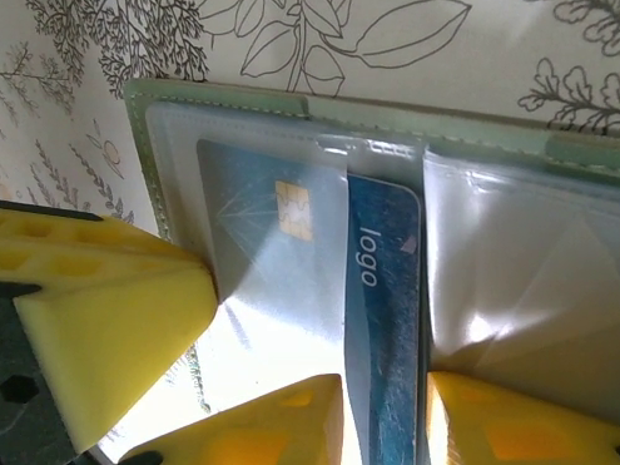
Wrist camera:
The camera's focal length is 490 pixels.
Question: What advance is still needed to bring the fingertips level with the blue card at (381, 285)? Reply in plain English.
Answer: Something like 6 millimeters.

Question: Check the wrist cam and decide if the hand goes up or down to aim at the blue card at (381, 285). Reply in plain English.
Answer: It has to go up to point at the blue card at (381, 285).

